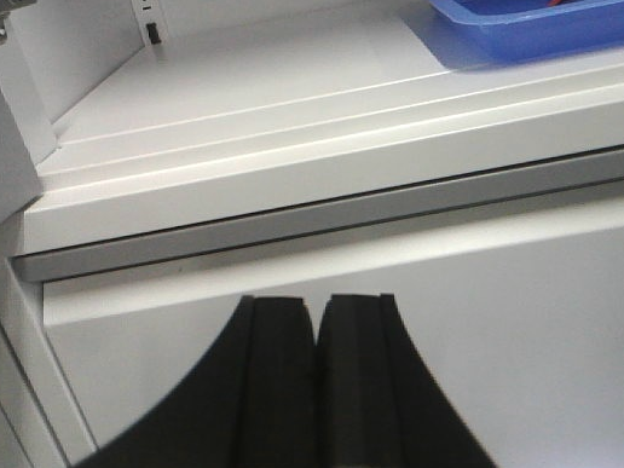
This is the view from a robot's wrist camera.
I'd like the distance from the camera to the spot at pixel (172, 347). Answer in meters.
0.347 meters, roughly.
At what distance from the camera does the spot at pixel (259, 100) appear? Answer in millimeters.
About 385 millimeters.
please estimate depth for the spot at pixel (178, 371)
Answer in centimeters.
It's about 35.4 centimeters away.
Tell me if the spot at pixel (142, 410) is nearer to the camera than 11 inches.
No.
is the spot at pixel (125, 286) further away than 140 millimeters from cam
Yes.
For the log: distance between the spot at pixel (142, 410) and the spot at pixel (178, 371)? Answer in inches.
I'd say 1.3 inches.
